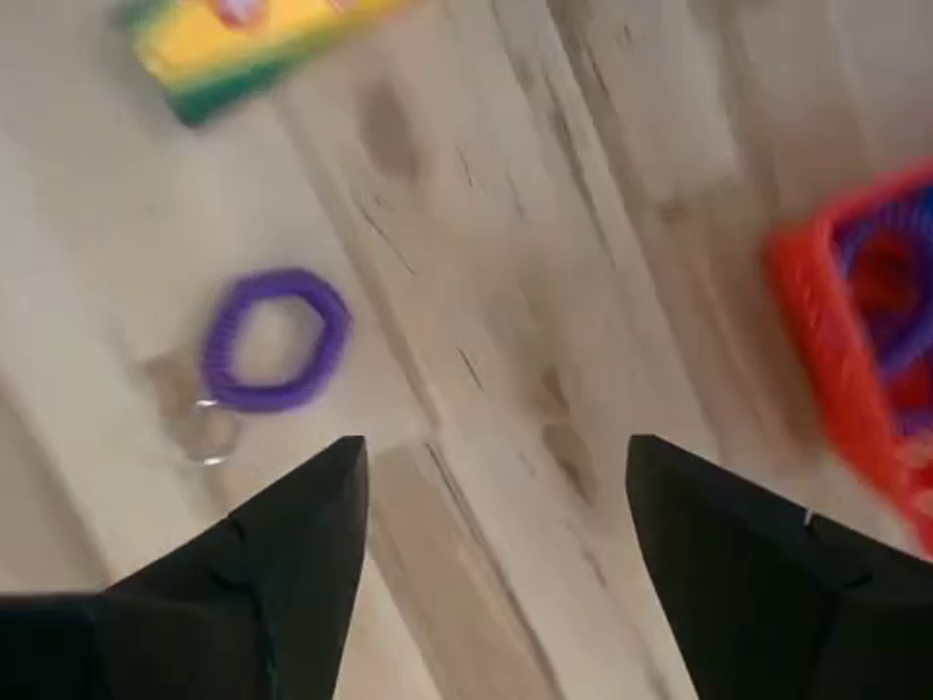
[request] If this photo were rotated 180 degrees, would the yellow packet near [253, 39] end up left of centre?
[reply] No.
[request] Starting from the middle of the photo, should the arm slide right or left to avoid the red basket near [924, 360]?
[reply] Left.
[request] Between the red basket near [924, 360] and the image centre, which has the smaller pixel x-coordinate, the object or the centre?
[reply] The centre.
